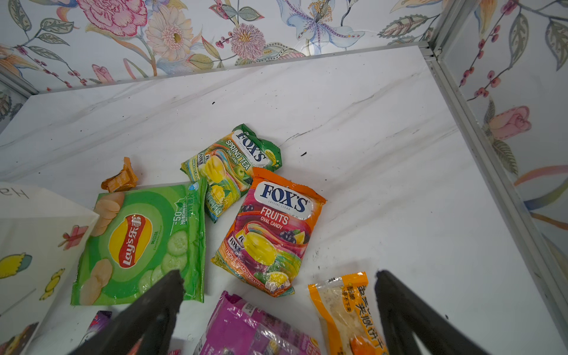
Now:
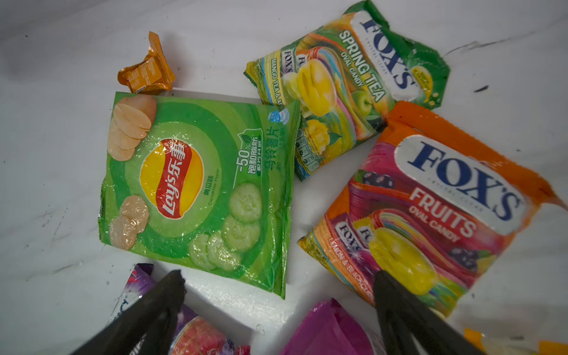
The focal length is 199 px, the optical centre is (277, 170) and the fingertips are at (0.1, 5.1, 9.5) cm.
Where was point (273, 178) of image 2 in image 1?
[191, 221]
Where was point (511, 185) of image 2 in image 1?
[301, 194]
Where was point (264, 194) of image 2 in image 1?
[188, 234]
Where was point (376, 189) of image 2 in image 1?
[246, 213]
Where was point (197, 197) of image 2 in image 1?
[146, 247]
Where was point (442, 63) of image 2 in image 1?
[275, 147]
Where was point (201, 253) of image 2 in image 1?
[147, 285]
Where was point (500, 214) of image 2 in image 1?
[298, 209]
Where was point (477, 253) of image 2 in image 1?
[292, 232]
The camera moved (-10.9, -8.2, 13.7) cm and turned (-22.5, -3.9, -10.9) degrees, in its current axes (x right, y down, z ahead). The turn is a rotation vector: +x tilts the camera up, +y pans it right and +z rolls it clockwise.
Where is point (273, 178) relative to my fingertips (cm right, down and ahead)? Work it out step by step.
Same point in image 1: (191, 221)
Lens distortion: small
With the camera's turn undone = (191, 221) rotated by (22.5, 3.9, 10.9) degrees = (207, 126)
Shift in x = 207 - 273 = -66 px
Pixels from centre = 207 - 277 = -70 px
Depth = (focal length · move right - pixels from centre · move ahead) / shift = (199 · (-10.9) - (-70) · 13.7) / (-66) = (-2169.1 - (-959)) / (-66) = -1210.1 / (-66) = 18.3 cm
Right of the camera = (x - centre x) · depth / focal length = (273 - 277) · 18.3 / 199 = -0.4 cm
Down from the camera = (y - centre y) · depth / focal length = (178 - 170) · 18.3 / 199 = 0.7 cm
From the fingertips = (right, down, depth) - fingertips = (-0.4, 0.7, 18.3) - (0.1, 5.1, 9.5) = (-0.5, -4.4, 8.8) cm
Between the fingers? no
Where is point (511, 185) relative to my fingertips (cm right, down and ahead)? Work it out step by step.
Same point in image 1: (301, 194)
Lens distortion: small
With the camera's turn undone = (301, 194) rotated by (22.5, 3.9, 10.9) degrees = (318, 120)
Shift in x = 318 - 511 = -193 px
Pixels from centre = 318 - 277 = 41 px
Depth = (focal length · move right - pixels from centre · move ahead) / shift = (199 · (-10.9) - 41 · 13.7) / (-193) = (-2169.1 - 561.7) / (-193) = -2730.8 / (-193) = 14.1 cm
Right of the camera = (x - centre x) · depth / focal length = (511 - 277) · 14.1 / 199 = 16.6 cm
Down from the camera = (y - centre y) · depth / focal length = (185 - 170) · 14.1 / 199 = 1.1 cm
From the fingertips = (right, down, depth) - fingertips = (16.6, 1.1, 14.1) - (0.1, 5.1, 9.5) = (16.5, -4.0, 4.6) cm
Between the fingers? no
